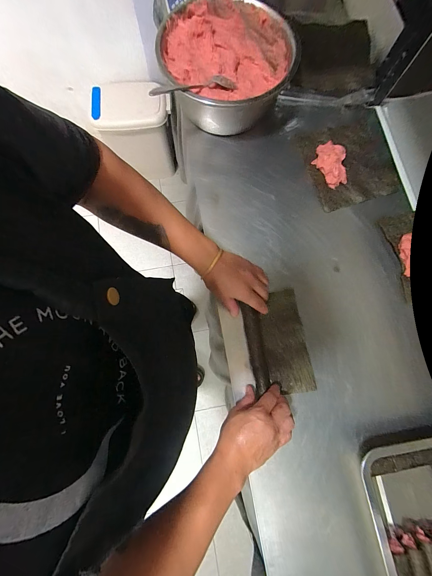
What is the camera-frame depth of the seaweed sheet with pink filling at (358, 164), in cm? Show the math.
Opposite edges: (335, 127), (363, 202)
Actual size across the view ≈ 18.8 cm
Size in the image = √((363 − 335)² + (202 − 127)²) = 80 px
Focal length ≈ 230 px
Distance from the camera = focal length × actual size / size in the image = 230 × 18.8 / 80 = 54.0 cm
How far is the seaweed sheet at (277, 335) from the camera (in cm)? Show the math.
Opposite edges: (270, 292), (293, 393)
Actual size across the view ≈ 20.7 cm
Size in the image = √((293 − 270)² + (393 − 292)²) = 104 px
Distance from the camera = focal length × actual size / size in the image = 230 × 20.7 / 104 = 45.8 cm
